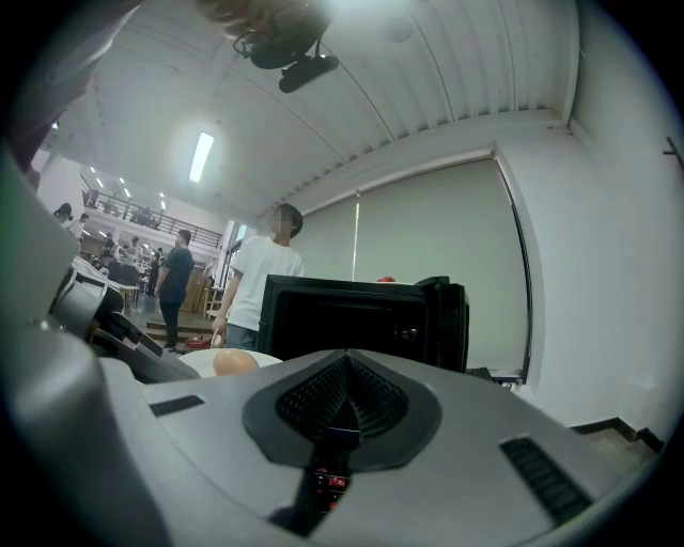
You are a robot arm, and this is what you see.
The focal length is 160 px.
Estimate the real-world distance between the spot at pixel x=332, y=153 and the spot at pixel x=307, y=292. Around 217 cm.
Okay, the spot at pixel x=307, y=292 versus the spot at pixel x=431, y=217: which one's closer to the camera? The spot at pixel x=307, y=292.
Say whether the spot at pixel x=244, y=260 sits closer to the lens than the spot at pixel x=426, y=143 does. Yes.
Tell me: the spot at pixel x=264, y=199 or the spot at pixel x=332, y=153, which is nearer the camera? The spot at pixel x=332, y=153.
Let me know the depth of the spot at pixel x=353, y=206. Around 212 cm.
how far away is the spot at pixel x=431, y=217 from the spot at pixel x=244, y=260 Around 163 cm.
